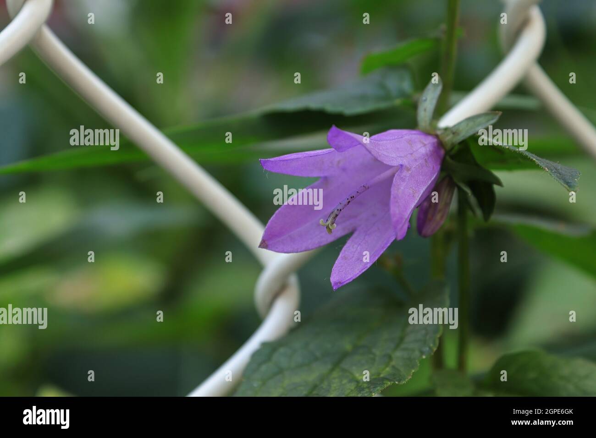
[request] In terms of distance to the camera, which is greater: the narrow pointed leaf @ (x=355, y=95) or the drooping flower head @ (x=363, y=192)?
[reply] the narrow pointed leaf
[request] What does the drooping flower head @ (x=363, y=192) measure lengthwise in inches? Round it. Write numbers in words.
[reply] one inch
